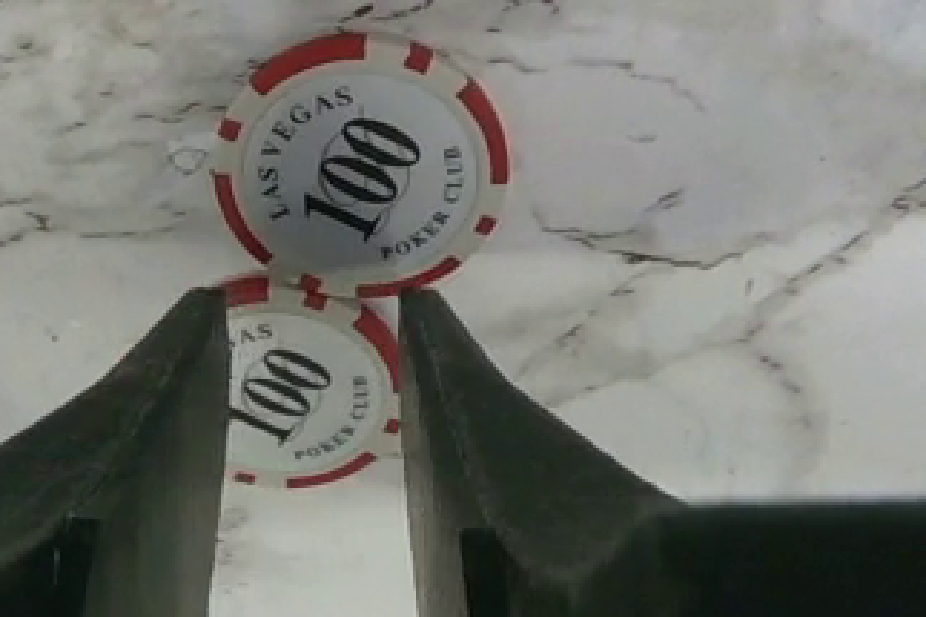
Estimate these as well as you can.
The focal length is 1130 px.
Q: In the real world, how wide is the red-and-white chip at pixel column 362, row 167?
(A) 1.6 inches
(B) 7.0 inches
(C) 3.3 inches
A: A
